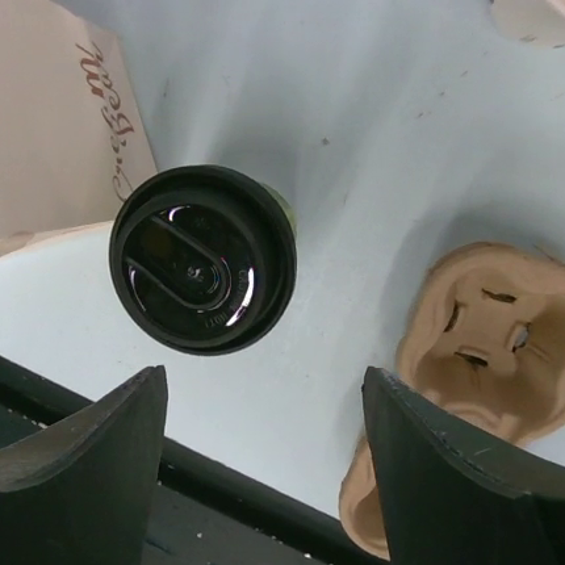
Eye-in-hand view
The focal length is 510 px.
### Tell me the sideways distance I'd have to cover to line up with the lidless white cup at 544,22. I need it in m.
0.119 metres right

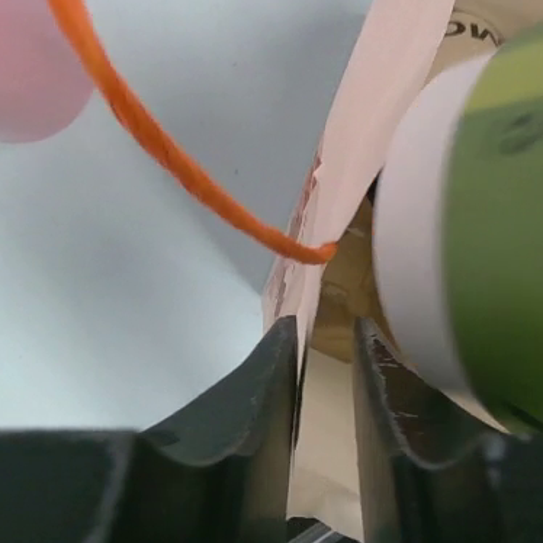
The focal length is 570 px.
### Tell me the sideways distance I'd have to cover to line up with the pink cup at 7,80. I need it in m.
0.152 metres left

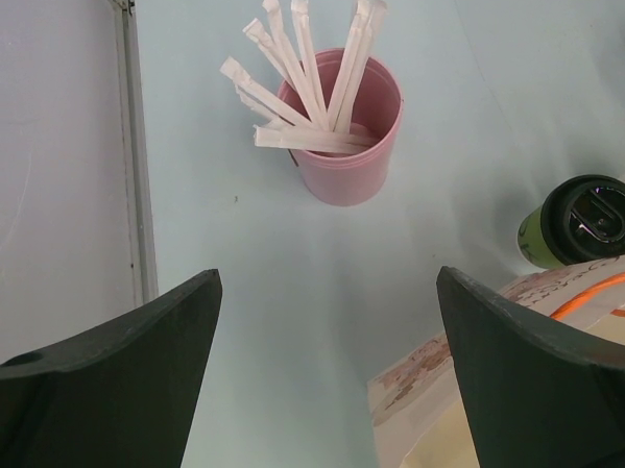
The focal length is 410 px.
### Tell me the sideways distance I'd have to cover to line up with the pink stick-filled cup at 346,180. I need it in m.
0.012 metres right

